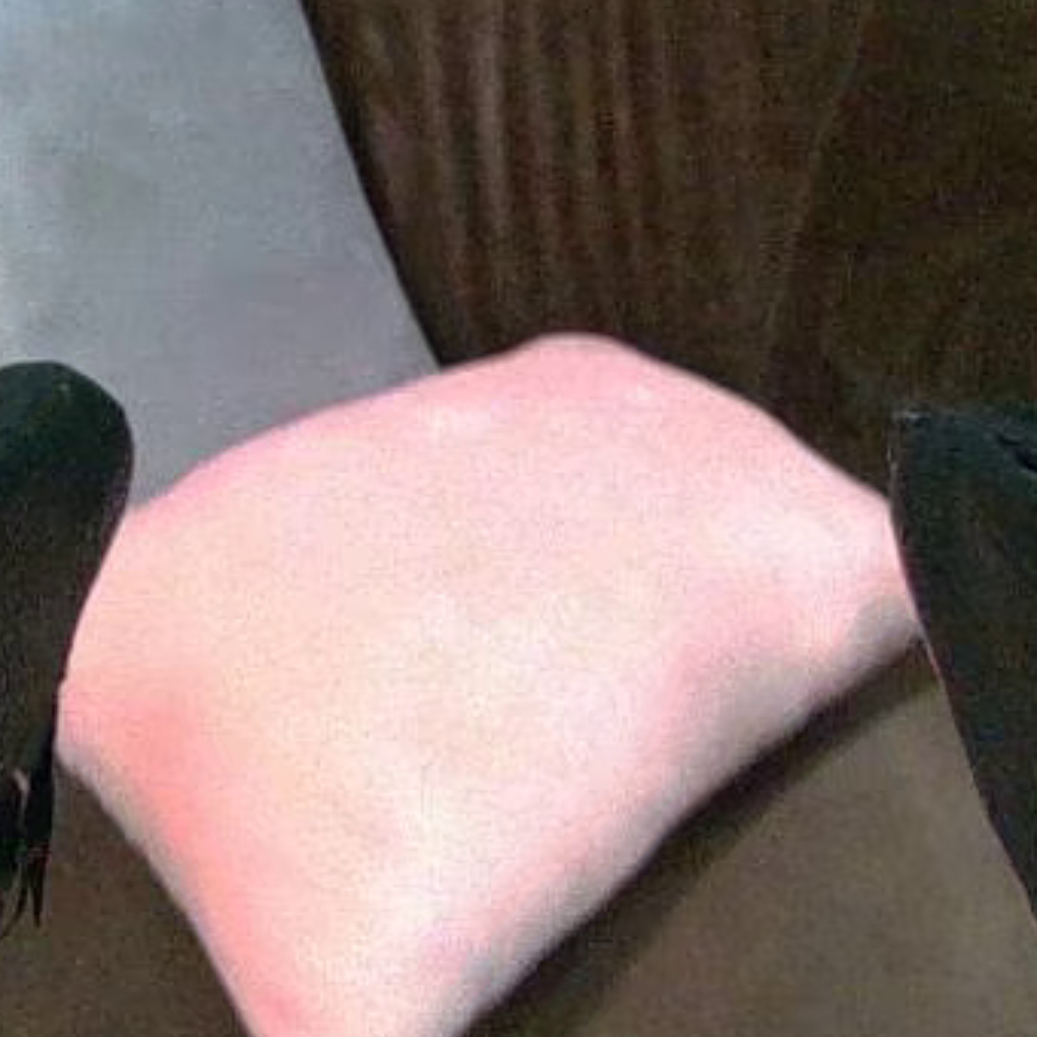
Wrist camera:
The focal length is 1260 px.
shallower of the pillow at <416, 663> and the fabric at <77, 59> - the pillow
width of the pillow at <416, 663> in scene - 0.244 metres
dist the fabric at <77, 59> to the pillow at <416, 663> - 0.357 metres
